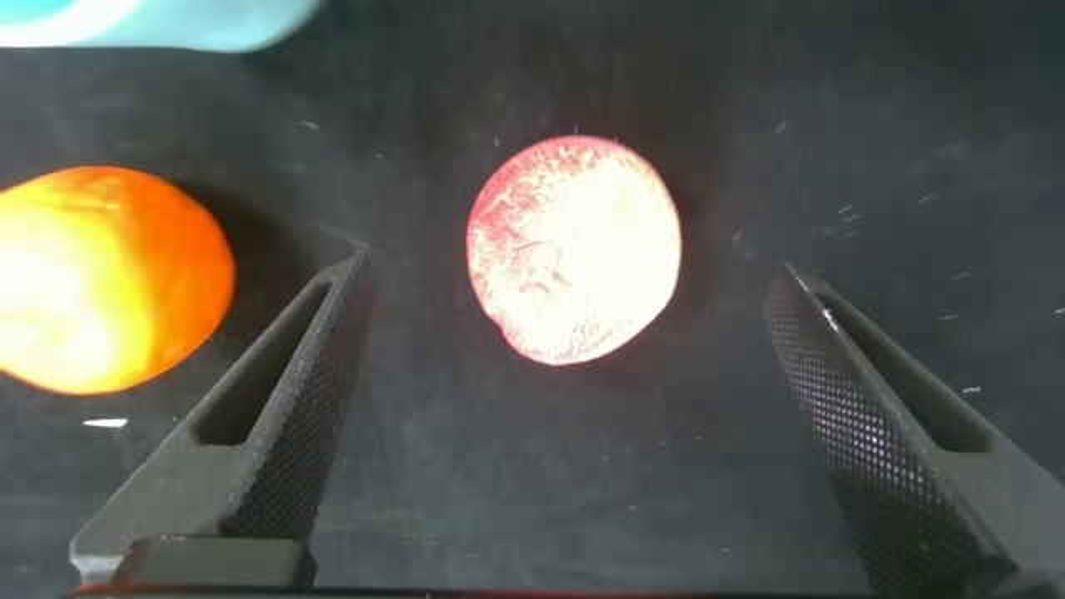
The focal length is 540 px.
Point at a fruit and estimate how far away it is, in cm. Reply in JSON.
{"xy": [117, 258], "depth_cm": 15.8}
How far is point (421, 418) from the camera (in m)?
0.246
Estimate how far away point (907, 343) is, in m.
0.219
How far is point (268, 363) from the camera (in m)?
0.095
